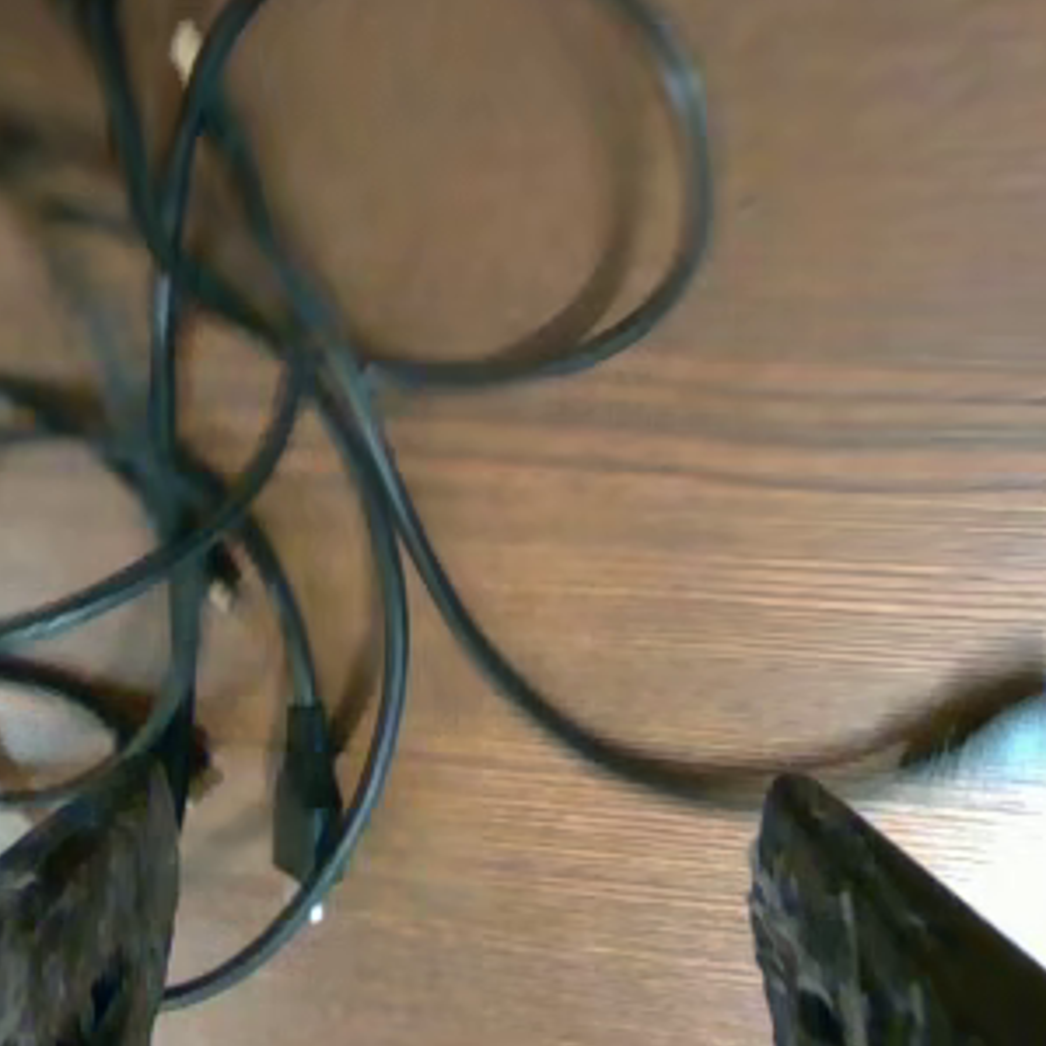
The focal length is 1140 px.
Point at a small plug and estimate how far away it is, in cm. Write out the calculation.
Position in the image: (309, 795)
Edges: (307, 704), (307, 879)
Size in the image = 879 - 704 = 175 px
True size ~ 4.6 cm
Distance from the camera = focal length * true size / size in the image = 1140 * 4.6 / 175 = 30.0 cm
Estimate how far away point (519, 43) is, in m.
0.264
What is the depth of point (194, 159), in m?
0.284
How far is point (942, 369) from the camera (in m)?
0.252
